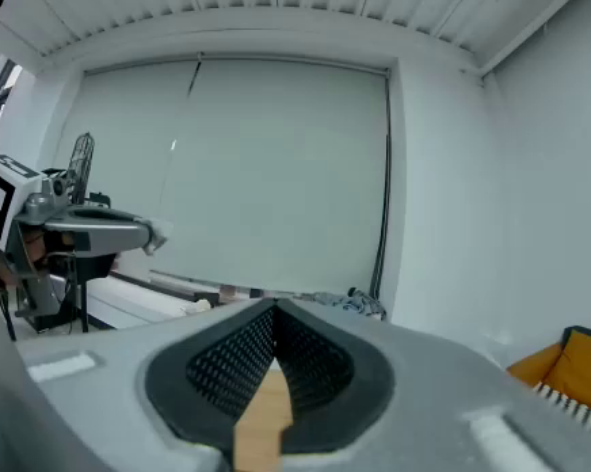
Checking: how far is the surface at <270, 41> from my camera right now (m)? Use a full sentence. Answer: The surface at <270, 41> sits 1.159 metres from the camera.
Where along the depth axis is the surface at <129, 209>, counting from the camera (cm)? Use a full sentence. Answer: Along the camera's viewing axis, the surface at <129, 209> is 126.7 centimetres out.
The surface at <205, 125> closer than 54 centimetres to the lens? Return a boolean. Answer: False
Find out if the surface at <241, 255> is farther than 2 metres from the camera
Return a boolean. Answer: False
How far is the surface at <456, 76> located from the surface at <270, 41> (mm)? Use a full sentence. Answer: The vector from the surface at <456, 76> to the surface at <270, 41> has a length of 1669 millimetres.
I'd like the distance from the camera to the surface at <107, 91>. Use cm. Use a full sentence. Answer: The surface at <107, 91> lies at roughly 125.0 centimetres from the camera.
